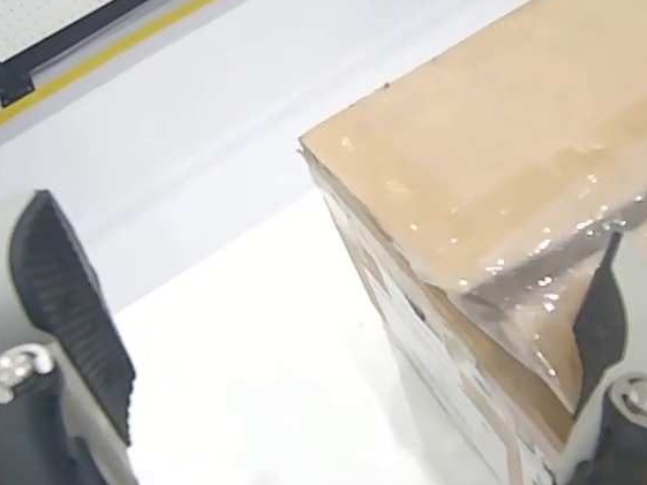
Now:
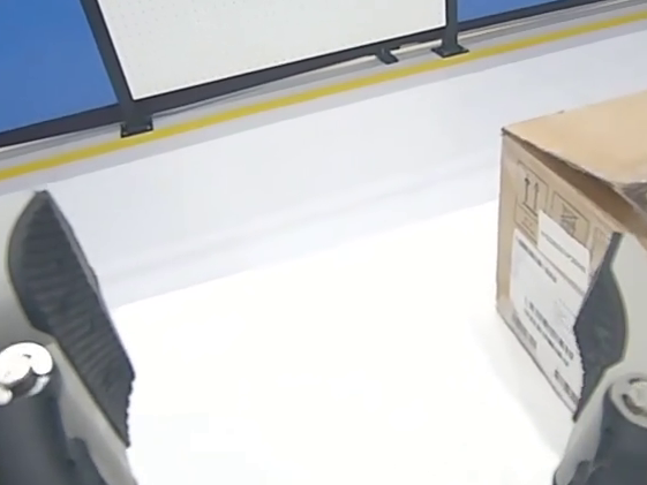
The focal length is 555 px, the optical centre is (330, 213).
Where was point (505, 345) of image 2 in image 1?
[401, 378]
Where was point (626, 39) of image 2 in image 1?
out of view
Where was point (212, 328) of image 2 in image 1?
hidden
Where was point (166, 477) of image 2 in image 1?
out of view
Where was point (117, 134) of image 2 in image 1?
out of view
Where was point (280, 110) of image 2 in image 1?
[168, 29]
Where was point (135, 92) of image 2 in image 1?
out of view
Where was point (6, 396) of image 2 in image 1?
on the gripper
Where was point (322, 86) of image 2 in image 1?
out of view
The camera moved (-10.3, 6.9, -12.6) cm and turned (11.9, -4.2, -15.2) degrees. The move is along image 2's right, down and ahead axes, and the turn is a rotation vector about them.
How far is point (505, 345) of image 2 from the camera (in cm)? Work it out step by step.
Match in image 1: (401, 378)
Lens distortion: small
Corrected for the turn = (401, 378) rotated by (-11.9, 4.2, 15.2) degrees = (384, 535)
Shift in y = 535 − 345 = 190 px
Pixels from centre = 535 − 213 = 322 px
Depth = (focal length × move down − pixels from centre × move ahead) ÷ shift = (555 × 6.9 − 322 × (-12.6)) ÷ 190 = (3829.5 − (-4057.2)) ÷ 190 = 7886.7 ÷ 190 = 41.5 cm
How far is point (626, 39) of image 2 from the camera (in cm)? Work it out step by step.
Match in image 1: out of view, so can't triangulate
Estimated depth ≈ 251.1 cm
